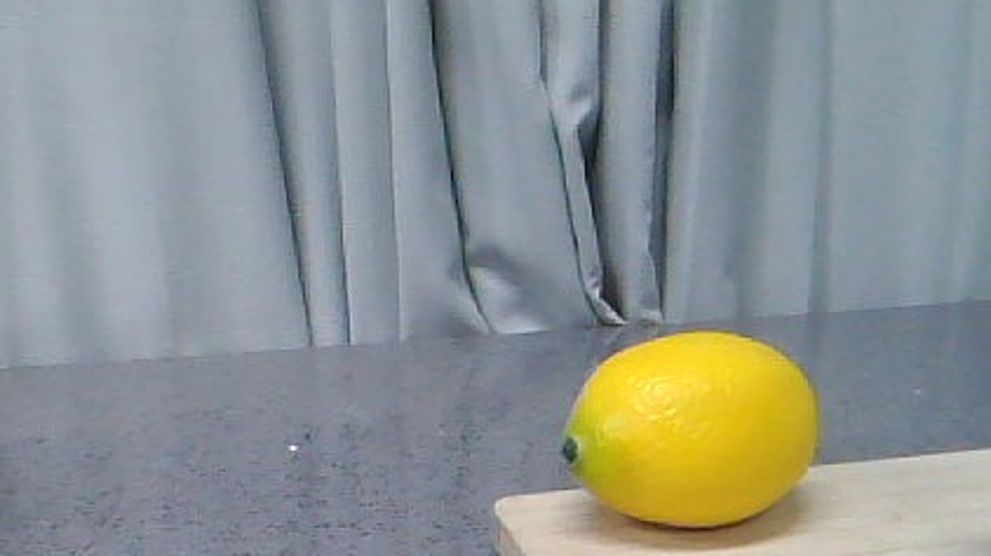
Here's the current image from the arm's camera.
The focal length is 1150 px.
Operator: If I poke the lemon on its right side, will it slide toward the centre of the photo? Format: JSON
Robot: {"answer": "yes"}
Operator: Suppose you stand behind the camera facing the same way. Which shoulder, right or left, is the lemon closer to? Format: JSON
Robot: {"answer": "right"}
